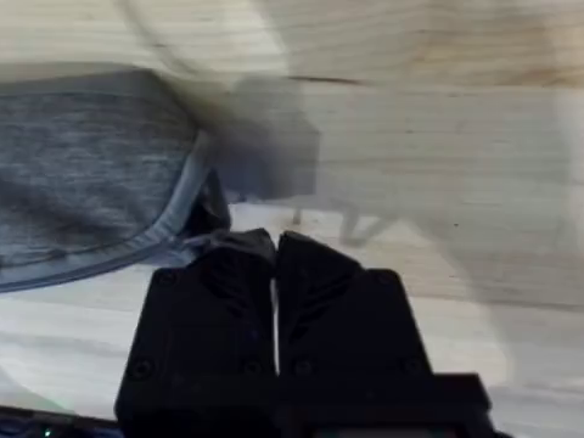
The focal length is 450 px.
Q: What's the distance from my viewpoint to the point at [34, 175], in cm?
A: 15.7 centimeters.
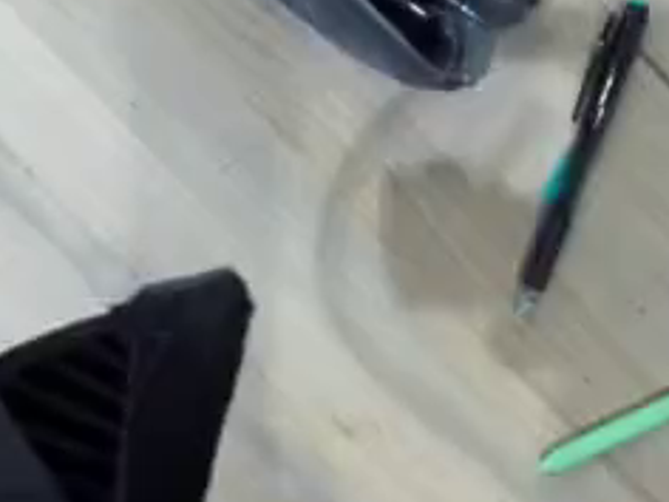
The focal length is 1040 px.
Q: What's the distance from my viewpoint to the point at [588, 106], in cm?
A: 42.1 centimeters.
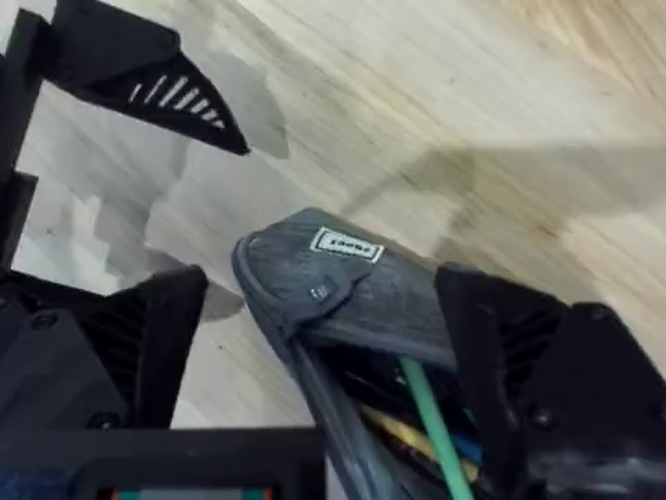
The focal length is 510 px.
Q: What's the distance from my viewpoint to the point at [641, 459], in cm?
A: 10.2 centimeters.
